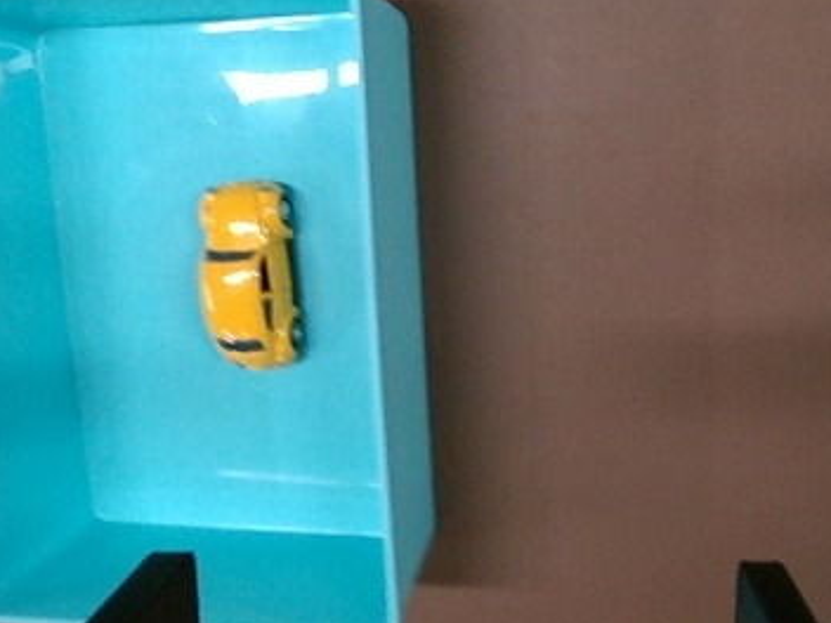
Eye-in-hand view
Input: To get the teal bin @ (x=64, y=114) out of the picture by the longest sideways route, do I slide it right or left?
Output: right
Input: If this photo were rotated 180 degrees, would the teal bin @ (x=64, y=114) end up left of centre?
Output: no
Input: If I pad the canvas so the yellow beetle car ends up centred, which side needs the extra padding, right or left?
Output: left
